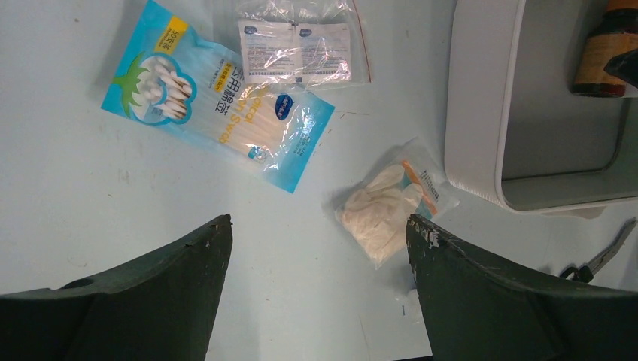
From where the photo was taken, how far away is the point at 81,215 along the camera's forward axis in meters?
0.285

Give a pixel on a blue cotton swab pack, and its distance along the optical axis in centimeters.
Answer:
(219, 112), 27.8 centimeters

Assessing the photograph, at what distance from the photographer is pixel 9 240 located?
0.277 m

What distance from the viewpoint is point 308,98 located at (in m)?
0.305

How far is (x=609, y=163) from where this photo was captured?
41.0cm

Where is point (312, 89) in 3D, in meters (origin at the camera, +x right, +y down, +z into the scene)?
(-0.008, -0.085, 0.302)

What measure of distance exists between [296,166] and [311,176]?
2.0 cm

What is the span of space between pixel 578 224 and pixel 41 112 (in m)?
0.615

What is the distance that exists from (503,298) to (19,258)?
374 mm

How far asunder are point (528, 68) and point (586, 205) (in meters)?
0.157

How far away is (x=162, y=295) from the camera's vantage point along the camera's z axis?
0.277 ft

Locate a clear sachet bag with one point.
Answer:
(301, 50)

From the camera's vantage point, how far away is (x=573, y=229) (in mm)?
437

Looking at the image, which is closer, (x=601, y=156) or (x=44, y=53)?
(x=44, y=53)

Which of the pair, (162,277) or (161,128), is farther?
(161,128)

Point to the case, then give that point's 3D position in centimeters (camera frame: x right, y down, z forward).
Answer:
(481, 98), at (14.4, -7.4, 28.9)

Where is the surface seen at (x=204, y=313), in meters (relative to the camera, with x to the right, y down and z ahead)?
(-0.042, 0.047, 0.114)

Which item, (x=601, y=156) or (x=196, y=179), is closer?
(x=196, y=179)

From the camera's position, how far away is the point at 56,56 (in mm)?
252

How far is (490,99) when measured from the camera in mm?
279
